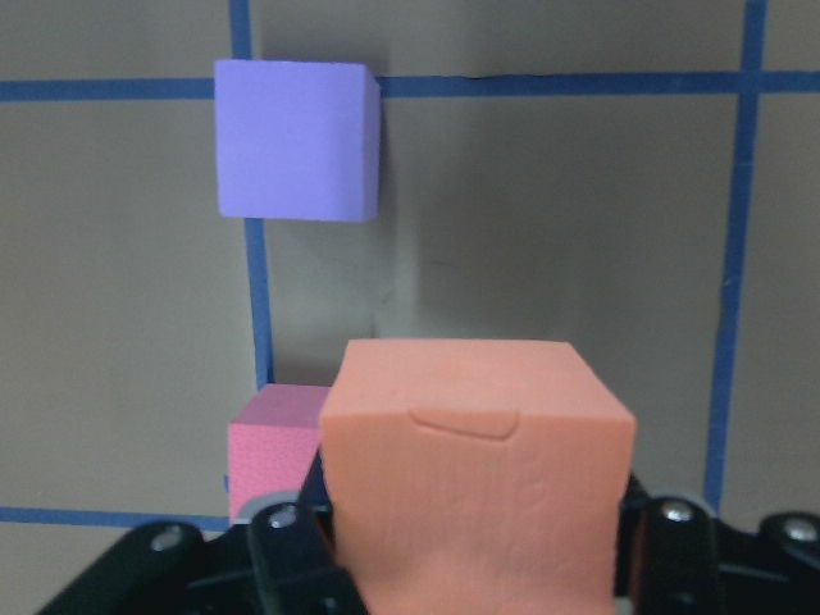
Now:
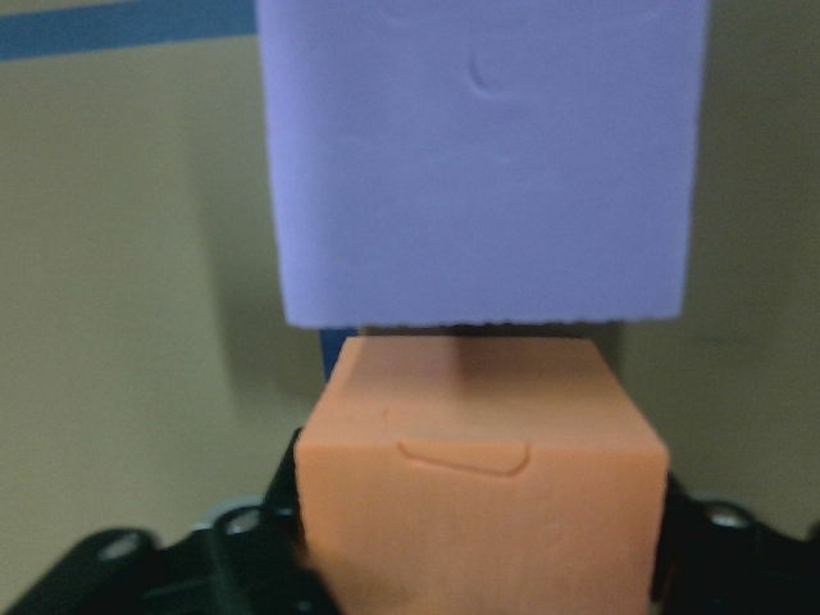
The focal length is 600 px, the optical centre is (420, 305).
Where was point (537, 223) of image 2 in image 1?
[311, 181]
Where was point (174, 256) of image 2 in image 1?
[178, 199]
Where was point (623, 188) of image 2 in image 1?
[340, 171]
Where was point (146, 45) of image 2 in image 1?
[175, 97]
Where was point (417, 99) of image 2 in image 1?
[271, 134]
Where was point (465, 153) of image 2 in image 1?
[287, 154]
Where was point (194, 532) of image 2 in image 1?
on the gripper
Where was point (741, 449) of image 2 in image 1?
[454, 320]
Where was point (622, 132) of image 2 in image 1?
[339, 151]
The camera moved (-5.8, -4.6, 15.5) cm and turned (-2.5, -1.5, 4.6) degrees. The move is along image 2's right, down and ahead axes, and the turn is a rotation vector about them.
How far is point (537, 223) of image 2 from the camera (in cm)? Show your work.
In image 1: (311, 181)
Lens distortion: small
Corrected for the turn = (311, 181) rotated by (2.5, 1.5, -4.6) degrees = (315, 163)
Shift in x = 315 - 537 = -222 px
Pixels from centre = 315 - 420 = -105 px
Depth = (focal length · move right - pixels from centre · move ahead) / shift = (600 · (-5.8) - (-105) · 15.5) / (-222) = (-3480 - (-1627.5)) / (-222) = -1852.5 / (-222) = 8.3 cm
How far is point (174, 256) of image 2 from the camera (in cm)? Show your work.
In image 1: (178, 199)
Lens distortion: small
Corrected for the turn = (178, 199) rotated by (2.5, 1.5, -4.6) degrees = (186, 192)
Shift in y = 192 - 256 = -64 px
Pixels from centre = 192 - 305 = -113 px
Depth = (focal length · move down - pixels from centre · move ahead) / shift = (600 · (-4.6) - (-113) · 15.5) / (-64) = (-2760 - (-1751.5)) / (-64) = -1008.5 / (-64) = 15.8 cm
